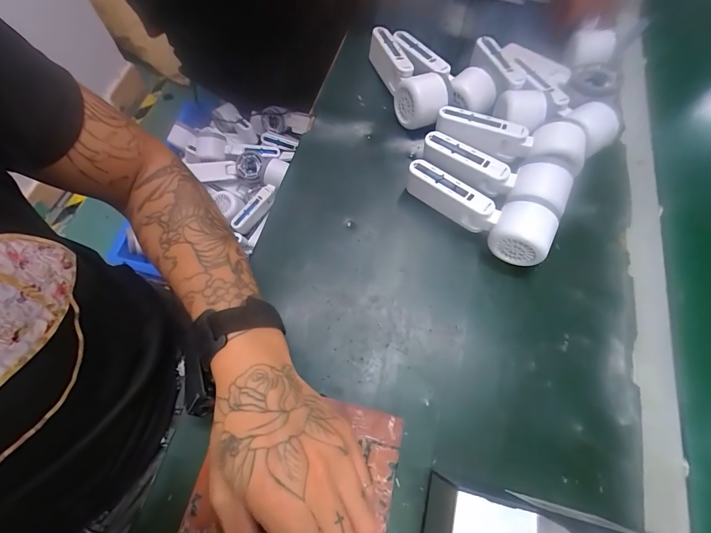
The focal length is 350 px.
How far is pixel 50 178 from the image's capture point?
0.276 metres

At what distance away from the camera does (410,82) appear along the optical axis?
39.9cm

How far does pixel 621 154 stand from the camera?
43.6 centimetres

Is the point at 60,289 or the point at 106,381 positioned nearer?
the point at 60,289

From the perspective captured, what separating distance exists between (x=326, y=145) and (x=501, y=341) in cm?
30.5

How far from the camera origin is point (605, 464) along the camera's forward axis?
0.303m

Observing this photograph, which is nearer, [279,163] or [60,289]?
[60,289]

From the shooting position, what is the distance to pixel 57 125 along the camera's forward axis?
24.7cm

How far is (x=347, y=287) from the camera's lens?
1.207 ft

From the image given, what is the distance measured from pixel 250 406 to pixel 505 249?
0.928 feet

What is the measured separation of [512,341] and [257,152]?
22.70 inches

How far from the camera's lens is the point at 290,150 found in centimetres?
71.5

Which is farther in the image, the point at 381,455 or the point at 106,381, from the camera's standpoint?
the point at 106,381

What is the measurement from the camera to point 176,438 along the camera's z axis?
1.003 ft

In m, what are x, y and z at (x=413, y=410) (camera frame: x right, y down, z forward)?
(0.054, 0.135, 0.323)

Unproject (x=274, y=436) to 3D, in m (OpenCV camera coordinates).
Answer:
(-0.049, 0.104, 0.211)

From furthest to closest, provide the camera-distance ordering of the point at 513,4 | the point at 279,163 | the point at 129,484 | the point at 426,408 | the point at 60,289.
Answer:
the point at 279,163 > the point at 513,4 > the point at 129,484 > the point at 426,408 > the point at 60,289

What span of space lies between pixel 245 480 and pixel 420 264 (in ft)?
0.837

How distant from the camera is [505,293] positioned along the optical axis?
0.368m

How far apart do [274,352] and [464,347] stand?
0.191 m

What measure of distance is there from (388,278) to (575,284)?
0.646ft

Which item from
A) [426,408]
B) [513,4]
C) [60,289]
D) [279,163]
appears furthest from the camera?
[279,163]

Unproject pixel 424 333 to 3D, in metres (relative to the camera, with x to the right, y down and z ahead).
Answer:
(0.070, 0.068, 0.350)
